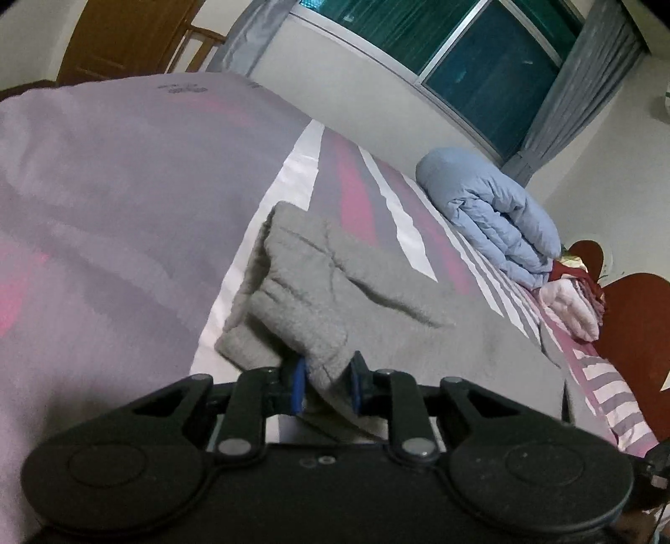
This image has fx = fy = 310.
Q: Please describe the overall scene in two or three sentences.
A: The photo shows a bedroom in which a grey fabric garment lies on a bed with a striped cover, directly in front of a black gripper. A light blue quilt is bundled further along the bed, near a reddish-brown headboard. A window with grey curtains and a brown door are visible in the background.
Q: Camera-to-grey pants at (318, 289) range in centimeters?
A: 17
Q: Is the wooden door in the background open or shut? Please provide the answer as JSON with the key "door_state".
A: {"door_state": "shut"}
Q: Compute the depth of the bed at (126, 188) in camera coordinates. Measure in centimeters.
A: 18
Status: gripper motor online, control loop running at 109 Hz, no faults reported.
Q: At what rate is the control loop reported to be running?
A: The control loop is reported to be running at 109 Hz.
Q: Seen from the camera, which is farther off, the rolled blue quilt at (498, 214) or the spot at (147, 348)?
A: rolled blue quilt at (498, 214)
Q: Tell me: the spot at (307, 294) or the spot at (145, 103), which is nearer the camera?
A: spot at (307, 294)
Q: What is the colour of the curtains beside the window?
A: The curtains are grey.
